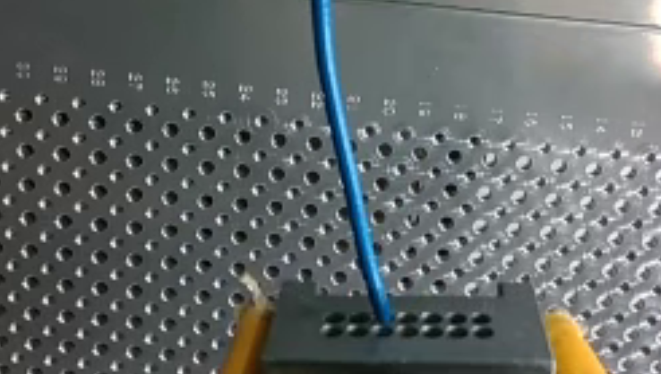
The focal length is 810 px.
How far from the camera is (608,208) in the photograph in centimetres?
45.5

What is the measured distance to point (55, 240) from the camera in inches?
19.08

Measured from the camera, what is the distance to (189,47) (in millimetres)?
448

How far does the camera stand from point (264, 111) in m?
0.46

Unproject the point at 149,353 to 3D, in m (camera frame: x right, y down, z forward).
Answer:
(-0.110, 0.102, 0.501)

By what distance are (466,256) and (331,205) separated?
85 millimetres

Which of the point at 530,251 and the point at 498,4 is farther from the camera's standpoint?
the point at 530,251

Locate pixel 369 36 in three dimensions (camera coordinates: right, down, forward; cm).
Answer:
(2.1, -8.1, 43.9)

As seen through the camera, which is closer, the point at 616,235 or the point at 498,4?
the point at 498,4

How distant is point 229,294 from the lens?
1.598 feet

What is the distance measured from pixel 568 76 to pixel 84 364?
1.102 ft

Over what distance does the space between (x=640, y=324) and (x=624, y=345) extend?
1.7 cm

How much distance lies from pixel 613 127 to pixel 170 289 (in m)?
0.27

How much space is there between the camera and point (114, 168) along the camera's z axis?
1.541 feet

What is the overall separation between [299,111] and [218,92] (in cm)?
4.5

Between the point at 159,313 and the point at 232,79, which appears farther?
the point at 159,313

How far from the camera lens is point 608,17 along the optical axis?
42.7cm

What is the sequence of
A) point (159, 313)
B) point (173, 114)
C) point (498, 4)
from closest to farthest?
point (498, 4), point (173, 114), point (159, 313)

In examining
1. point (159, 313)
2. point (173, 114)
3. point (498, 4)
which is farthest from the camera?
point (159, 313)

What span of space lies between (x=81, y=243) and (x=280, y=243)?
0.378 ft

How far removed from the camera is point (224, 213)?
18.68 inches

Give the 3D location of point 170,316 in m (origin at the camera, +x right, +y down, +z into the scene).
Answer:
(-0.096, 0.078, 0.494)

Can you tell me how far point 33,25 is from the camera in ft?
1.48
